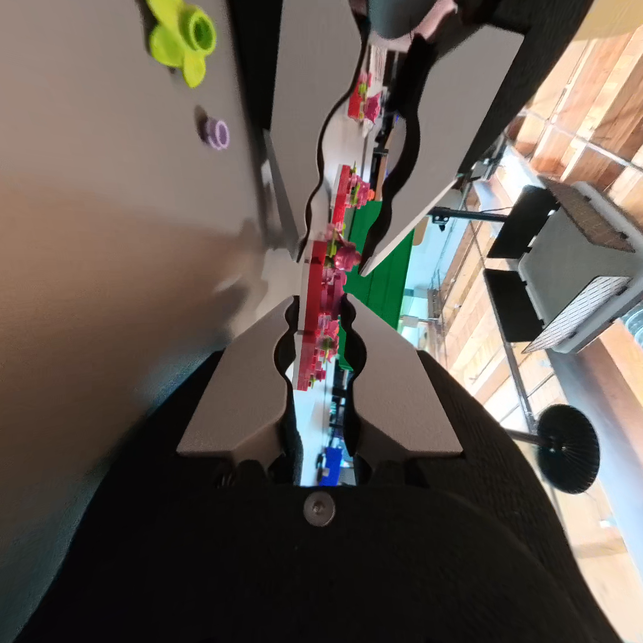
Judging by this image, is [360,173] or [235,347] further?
[360,173]

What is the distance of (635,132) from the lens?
312.6cm

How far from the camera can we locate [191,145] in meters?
0.074

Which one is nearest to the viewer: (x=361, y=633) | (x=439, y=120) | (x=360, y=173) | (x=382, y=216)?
(x=361, y=633)

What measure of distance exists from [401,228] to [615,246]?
433 millimetres

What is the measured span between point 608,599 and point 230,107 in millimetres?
4369

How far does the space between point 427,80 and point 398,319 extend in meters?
0.334

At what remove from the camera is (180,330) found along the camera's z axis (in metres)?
0.085

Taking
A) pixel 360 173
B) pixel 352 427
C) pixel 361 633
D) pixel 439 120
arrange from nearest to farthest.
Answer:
pixel 361 633, pixel 352 427, pixel 439 120, pixel 360 173

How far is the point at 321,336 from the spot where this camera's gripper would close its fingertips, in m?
0.028

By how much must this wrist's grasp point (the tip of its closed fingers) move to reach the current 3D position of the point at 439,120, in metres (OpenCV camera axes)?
(0.041, -0.056, -0.060)

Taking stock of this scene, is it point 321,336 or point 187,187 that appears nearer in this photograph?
point 187,187

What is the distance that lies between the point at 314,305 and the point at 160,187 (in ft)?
0.245

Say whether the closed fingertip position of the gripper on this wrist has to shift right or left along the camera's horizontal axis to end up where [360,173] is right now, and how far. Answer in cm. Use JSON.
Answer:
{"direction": "right", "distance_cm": 6.6}

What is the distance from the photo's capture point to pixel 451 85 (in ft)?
0.285

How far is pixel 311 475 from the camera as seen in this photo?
1.015 metres

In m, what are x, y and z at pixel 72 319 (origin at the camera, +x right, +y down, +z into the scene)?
(-0.049, 0.000, 0.053)

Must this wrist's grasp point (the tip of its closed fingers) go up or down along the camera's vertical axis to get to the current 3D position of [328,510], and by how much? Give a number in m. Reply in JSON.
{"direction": "down", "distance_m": 0.049}

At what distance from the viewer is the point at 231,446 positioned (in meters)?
0.064

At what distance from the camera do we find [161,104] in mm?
63

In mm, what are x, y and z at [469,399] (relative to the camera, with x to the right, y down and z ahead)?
(42, 22, 77)

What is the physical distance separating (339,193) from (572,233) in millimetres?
546

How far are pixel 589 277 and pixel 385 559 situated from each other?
1.974 feet

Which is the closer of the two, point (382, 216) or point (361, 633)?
point (361, 633)

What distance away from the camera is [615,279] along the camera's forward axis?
1.178 feet

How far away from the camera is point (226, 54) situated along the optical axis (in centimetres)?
8.1

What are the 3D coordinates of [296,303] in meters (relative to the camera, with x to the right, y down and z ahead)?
(-0.011, -0.008, 0.125)
